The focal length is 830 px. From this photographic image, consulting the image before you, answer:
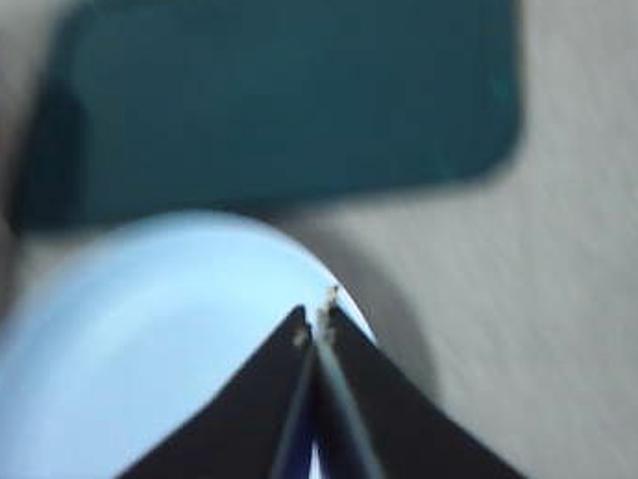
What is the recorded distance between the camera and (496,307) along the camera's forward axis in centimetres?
31.6

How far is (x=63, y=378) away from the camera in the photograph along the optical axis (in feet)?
1.272

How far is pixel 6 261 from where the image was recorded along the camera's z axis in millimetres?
430

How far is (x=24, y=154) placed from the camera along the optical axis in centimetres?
44.3

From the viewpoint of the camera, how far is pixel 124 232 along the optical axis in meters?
0.400

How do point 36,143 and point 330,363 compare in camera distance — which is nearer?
point 330,363

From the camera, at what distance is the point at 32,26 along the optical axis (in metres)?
0.493

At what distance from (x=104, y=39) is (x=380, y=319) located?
235 mm

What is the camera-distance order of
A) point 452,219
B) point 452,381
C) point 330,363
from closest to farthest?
point 330,363, point 452,381, point 452,219

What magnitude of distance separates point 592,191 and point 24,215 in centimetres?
27.7

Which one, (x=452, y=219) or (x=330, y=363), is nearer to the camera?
(x=330, y=363)

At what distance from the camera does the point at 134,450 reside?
361mm

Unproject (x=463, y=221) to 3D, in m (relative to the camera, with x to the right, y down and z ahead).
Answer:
(0.058, -0.007, 0.333)

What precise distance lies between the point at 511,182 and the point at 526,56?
58 mm

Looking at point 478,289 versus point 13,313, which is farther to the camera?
point 13,313

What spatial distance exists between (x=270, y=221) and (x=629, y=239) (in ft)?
0.491

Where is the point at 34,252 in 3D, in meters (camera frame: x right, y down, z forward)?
(-0.144, 0.006, 0.424)

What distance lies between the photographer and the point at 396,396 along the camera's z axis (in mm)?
100

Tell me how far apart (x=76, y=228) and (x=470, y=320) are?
0.202m

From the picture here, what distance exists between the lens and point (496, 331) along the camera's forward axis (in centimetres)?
31.3

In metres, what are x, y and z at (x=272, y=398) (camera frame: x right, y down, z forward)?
(-0.005, 0.018, 0.098)

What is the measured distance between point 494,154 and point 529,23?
2.61 inches

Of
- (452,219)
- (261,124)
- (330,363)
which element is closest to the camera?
(330,363)
